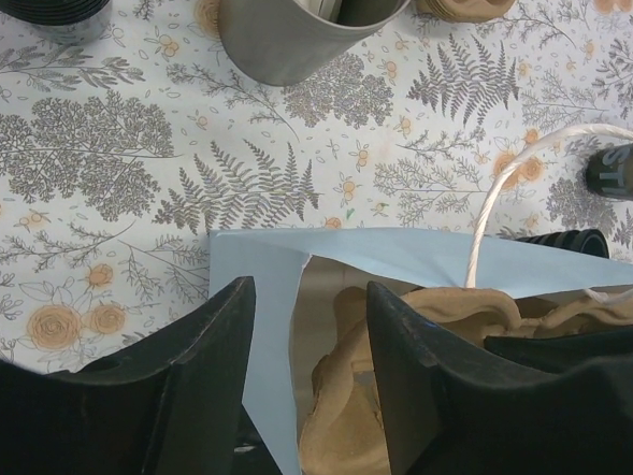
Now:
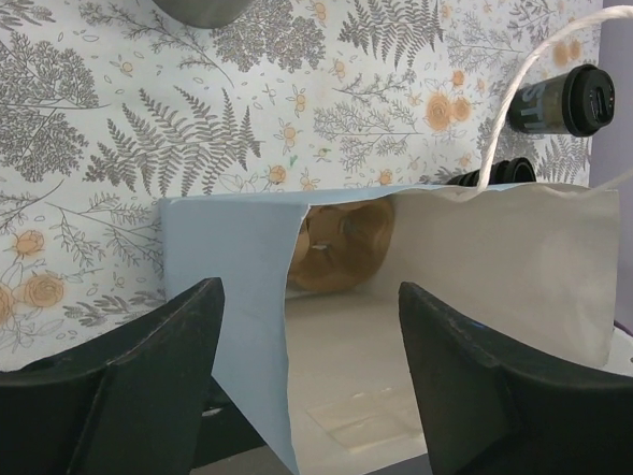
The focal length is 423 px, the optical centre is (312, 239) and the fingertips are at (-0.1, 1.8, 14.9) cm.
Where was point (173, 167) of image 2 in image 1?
[234, 214]
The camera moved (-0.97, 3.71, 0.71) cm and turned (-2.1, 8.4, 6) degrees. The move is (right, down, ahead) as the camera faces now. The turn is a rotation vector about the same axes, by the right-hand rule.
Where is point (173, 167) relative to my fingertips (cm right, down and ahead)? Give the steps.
Match in image 1: (234, 214)
Lens distortion: small
Without the rotation = (234, 214) rotated by (2.1, -8.4, -6) degrees = (164, 209)
Parallax in y = 209 - 167 = 42 px
Pixels from centre = 209 - 239 = -30 px
Depth = (focal length * move down - pixels from centre * move ahead) / parallax = (423 * 3.71 - (-30) * 0.71) / 42 = (1569.33 - (-21.3)) / 42 = 1590.63 / 42 = 37.9 cm
Right of the camera: about -12.6 cm
Down from the camera: about -6.5 cm
Offset = (right, down, depth) - fingertips = (-12.6, -6.5, 37.9) - (-0.1, 1.8, 14.9) = (-12.5, -8.3, 23.0) cm
Between the fingers? no
